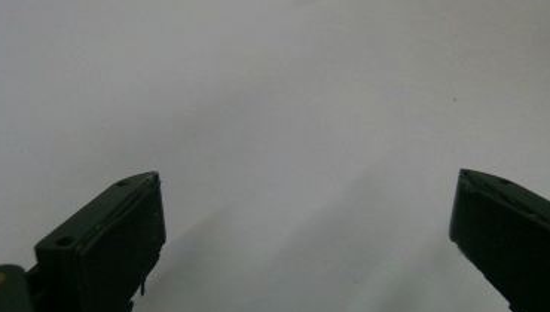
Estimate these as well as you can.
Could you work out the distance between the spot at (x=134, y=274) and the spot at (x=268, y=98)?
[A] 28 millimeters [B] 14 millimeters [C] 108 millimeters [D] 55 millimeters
[C]
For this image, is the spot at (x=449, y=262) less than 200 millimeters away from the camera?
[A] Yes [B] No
[A]
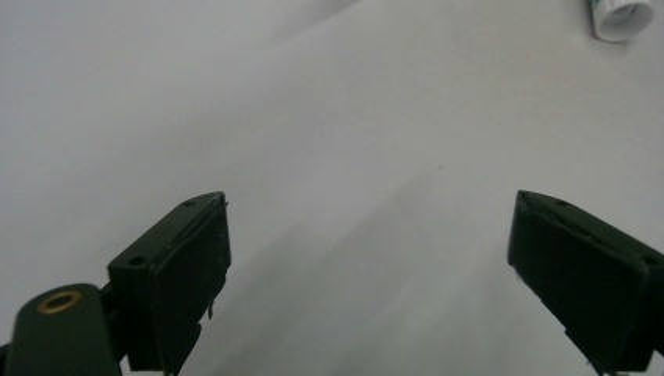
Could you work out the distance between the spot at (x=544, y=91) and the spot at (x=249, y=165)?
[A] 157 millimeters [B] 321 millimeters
[A]
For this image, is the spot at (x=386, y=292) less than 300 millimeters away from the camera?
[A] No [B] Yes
[B]
